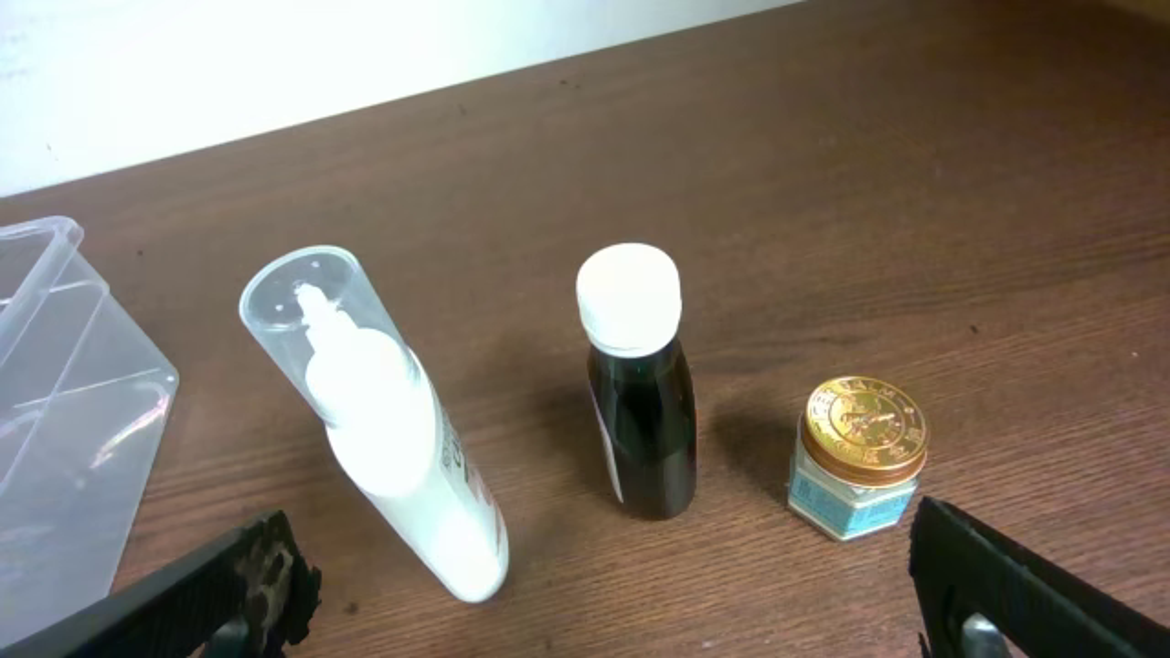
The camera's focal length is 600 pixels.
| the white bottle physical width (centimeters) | 3.0 |
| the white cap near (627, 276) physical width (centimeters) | 2.8 |
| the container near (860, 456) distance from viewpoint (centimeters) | 18.8 |
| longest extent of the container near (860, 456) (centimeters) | 5.9 |
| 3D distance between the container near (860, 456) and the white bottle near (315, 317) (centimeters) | 16.5 |
